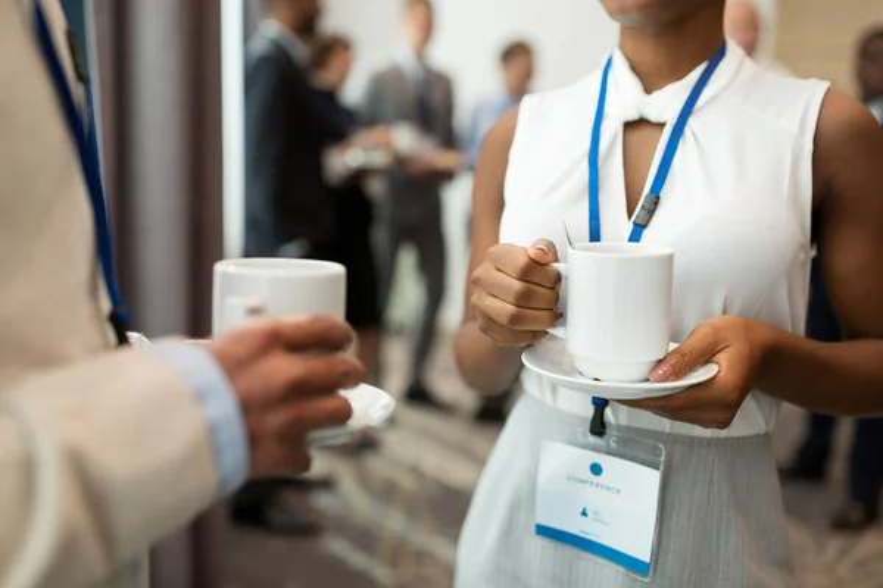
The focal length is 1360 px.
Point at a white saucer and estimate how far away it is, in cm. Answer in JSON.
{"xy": [573, 379], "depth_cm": 95.7}
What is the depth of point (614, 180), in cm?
113.8
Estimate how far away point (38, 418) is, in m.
0.746
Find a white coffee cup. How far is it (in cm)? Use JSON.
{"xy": [617, 309], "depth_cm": 97.8}
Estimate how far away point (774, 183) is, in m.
1.094
